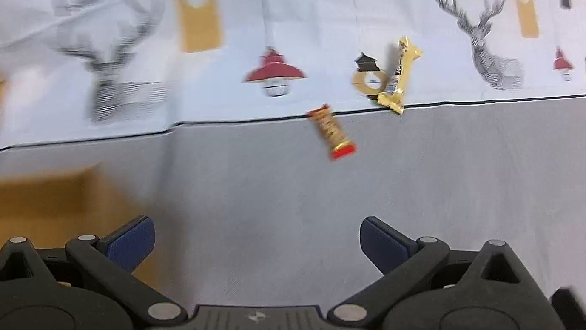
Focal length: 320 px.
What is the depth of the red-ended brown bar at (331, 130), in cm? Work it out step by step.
True span ≈ 6.9 cm
Edges: (319, 107), (345, 156)
Apparent span = √((345 - 319)² + (156 - 107)²) = 55 px
Depth = focal length · true span / apparent span = 320 · 6.9 / 55 = 40.1 cm
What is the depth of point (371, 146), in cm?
36.6
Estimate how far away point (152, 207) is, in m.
0.34
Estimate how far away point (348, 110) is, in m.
0.39
